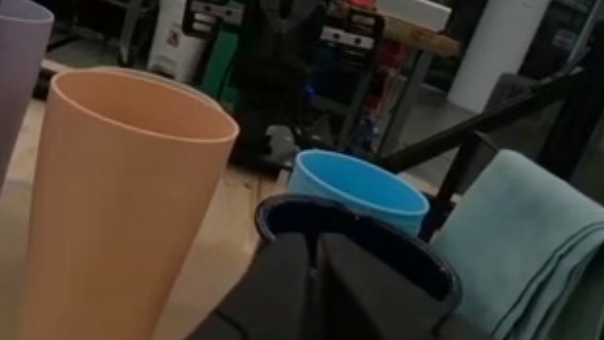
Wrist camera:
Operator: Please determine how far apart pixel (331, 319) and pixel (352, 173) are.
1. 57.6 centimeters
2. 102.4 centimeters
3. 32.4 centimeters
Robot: 3.
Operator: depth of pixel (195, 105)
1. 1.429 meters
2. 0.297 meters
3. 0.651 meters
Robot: 2.
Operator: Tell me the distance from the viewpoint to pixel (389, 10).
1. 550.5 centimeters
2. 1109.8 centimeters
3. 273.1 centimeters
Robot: 3.
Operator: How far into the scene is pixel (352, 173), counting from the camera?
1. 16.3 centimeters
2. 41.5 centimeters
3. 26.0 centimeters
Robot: 2.
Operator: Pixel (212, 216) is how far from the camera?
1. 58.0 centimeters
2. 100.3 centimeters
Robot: 1.
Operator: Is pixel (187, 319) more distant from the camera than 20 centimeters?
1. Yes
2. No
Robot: 1.
